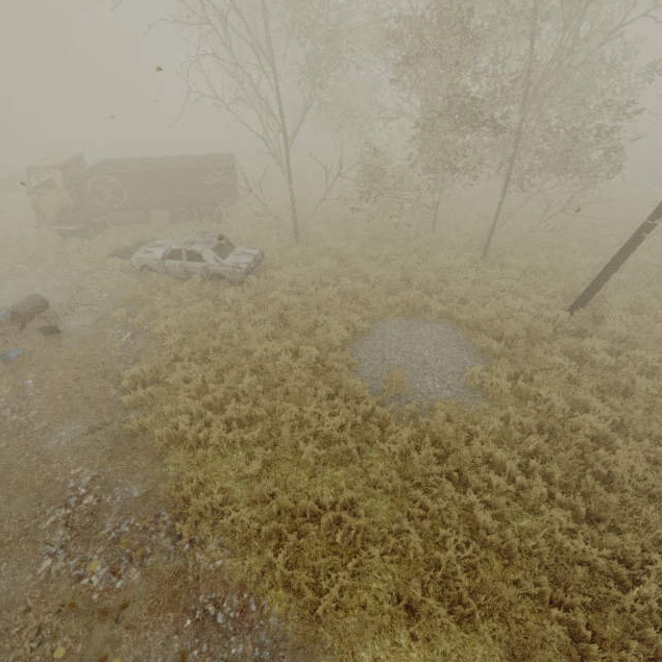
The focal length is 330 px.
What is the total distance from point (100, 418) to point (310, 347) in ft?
15.4

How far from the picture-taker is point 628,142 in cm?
2917

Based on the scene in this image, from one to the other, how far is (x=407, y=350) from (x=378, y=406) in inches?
90.7

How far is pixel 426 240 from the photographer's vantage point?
43.3 ft

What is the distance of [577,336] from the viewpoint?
8275mm

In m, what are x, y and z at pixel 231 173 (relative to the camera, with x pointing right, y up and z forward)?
(-4.21, 6.70, 14.17)

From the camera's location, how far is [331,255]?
42.0 feet

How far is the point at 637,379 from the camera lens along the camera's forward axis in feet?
24.0

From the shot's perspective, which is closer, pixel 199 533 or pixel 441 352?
pixel 199 533

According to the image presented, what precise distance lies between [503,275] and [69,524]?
12644mm

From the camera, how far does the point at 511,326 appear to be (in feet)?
29.0

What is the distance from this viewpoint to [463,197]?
707 inches

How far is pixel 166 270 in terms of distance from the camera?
446 inches

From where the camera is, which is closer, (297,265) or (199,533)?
(199,533)

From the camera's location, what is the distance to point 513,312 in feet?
31.6

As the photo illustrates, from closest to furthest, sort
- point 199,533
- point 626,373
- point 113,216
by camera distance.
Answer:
point 199,533 < point 626,373 < point 113,216

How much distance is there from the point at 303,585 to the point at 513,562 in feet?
10.2

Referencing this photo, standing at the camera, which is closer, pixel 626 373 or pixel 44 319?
pixel 626 373

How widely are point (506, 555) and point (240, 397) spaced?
5.61m

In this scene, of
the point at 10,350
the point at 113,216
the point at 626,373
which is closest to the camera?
the point at 626,373
